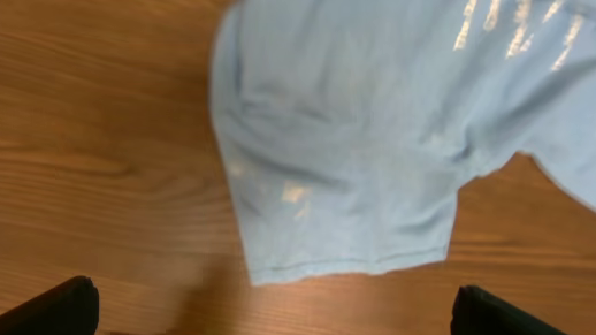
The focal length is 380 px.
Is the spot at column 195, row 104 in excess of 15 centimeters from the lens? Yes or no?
yes
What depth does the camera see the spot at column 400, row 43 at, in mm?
300 millimeters
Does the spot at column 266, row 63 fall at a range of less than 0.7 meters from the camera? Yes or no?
yes
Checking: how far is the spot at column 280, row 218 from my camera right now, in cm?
34.3 centimeters
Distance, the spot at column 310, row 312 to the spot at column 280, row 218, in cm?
10.9 centimeters
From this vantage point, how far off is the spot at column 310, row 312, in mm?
376 millimeters
